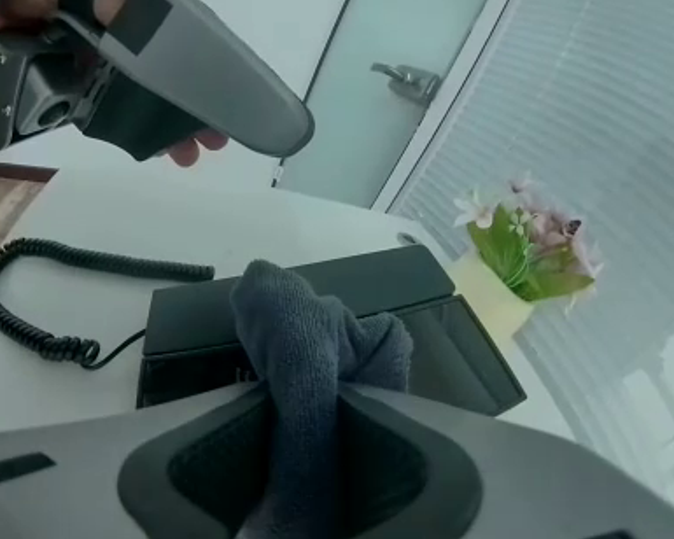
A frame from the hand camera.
[request] Tell me the distance between the spot at 475,184 and the dark grey-blue terry cloth at 303,326. [centimeters]
[reply] 49.3 centimetres.
[request] Under 20 centimetres from the camera, the dark grey-blue terry cloth at 303,326? Reply YES or NO.
[reply] YES.
[request] I want to know how far the spot at 275,6 is from the camera. [centimeters]
[reply] 82.6 centimetres.
